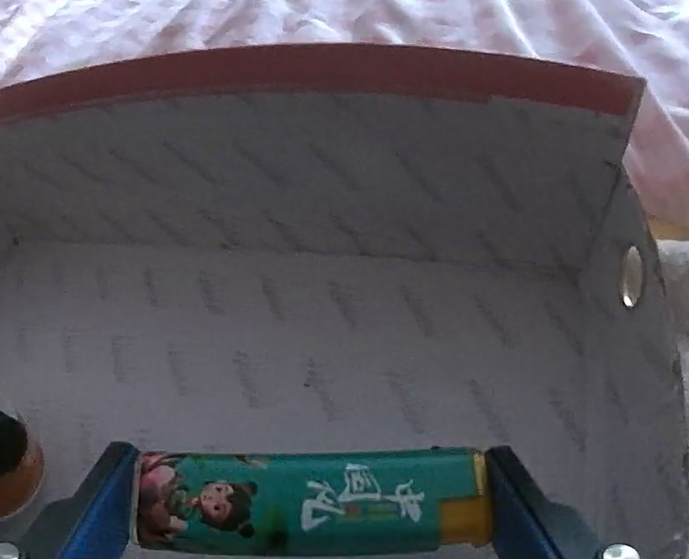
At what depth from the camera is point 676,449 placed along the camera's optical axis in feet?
0.301

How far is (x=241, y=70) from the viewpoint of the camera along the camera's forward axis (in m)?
0.139

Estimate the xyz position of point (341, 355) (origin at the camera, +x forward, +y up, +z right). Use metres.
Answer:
(0.171, -0.026, -0.001)

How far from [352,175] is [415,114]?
3.3 centimetres

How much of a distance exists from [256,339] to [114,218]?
0.287 ft

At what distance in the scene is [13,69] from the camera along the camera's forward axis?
0.388 meters

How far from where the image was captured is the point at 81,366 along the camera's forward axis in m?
0.179

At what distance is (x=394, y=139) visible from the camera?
0.493 ft

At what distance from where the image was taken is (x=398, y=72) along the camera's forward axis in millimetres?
131

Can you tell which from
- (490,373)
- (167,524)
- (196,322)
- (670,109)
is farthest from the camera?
(670,109)

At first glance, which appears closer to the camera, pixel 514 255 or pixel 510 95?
pixel 510 95

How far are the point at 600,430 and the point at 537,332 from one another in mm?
42

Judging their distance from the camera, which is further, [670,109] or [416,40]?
[416,40]

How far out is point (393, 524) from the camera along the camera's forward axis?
97mm

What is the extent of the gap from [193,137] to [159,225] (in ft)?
0.185

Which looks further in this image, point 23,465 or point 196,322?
point 196,322

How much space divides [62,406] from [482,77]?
0.179 metres

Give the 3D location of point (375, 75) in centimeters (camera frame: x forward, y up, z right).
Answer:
(13.3, 5.6, 0.9)

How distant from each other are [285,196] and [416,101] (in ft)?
0.208

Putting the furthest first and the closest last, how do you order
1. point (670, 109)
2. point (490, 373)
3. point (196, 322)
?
point (670, 109) → point (196, 322) → point (490, 373)

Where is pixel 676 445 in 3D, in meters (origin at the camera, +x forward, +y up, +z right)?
(0.092, -0.035, 0.074)

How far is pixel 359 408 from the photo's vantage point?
158mm

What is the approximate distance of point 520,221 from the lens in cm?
16.6
